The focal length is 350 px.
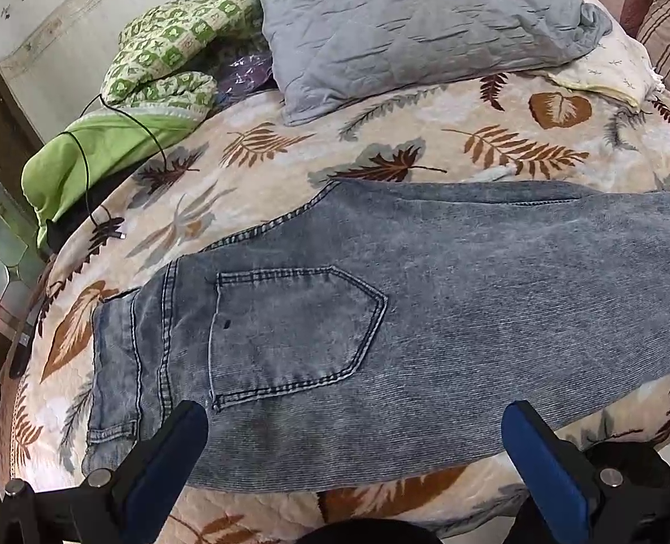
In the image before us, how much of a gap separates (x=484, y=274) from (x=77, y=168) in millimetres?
657

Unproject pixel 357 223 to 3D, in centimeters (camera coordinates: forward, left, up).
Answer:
(29.4, -1.9, 4.2)

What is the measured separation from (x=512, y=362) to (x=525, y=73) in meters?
0.580

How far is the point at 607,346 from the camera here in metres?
0.181

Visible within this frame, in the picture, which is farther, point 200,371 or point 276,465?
point 200,371

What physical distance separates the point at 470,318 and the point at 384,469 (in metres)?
0.113

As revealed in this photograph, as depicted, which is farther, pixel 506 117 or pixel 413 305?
pixel 506 117

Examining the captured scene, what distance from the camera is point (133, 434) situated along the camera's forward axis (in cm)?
20.6

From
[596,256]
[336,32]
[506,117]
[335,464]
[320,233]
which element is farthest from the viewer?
[336,32]

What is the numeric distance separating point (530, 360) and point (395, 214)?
0.541 ft

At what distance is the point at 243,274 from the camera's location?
0.910 ft

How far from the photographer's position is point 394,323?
23.0 centimetres

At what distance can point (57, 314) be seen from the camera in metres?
0.378

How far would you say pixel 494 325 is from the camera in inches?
8.31

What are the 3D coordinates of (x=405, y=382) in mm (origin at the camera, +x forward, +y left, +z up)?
(201, -43, -67)

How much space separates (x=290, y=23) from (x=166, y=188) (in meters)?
0.366

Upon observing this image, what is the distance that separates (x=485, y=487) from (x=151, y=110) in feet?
2.267

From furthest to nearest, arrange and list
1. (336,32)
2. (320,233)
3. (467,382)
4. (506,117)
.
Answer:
(336,32) > (506,117) > (320,233) > (467,382)

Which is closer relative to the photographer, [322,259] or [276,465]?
[276,465]

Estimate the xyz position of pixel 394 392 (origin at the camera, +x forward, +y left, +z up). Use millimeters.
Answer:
(198, -36, -72)

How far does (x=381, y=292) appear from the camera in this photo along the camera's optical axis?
248mm

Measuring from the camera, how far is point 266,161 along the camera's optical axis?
1.544 ft

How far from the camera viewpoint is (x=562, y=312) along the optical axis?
205 millimetres
